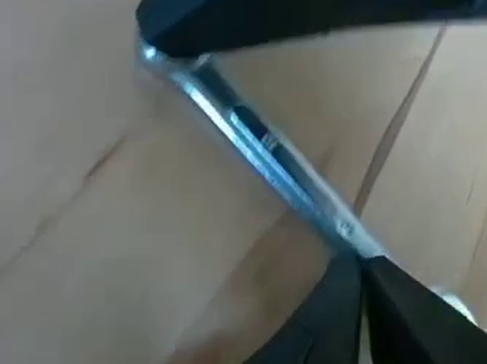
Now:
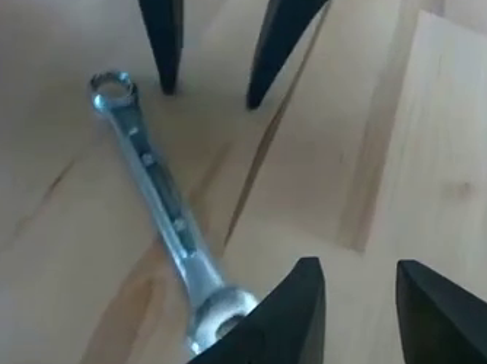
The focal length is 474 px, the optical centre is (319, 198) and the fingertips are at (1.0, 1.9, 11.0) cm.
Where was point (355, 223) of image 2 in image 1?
[486, 265]
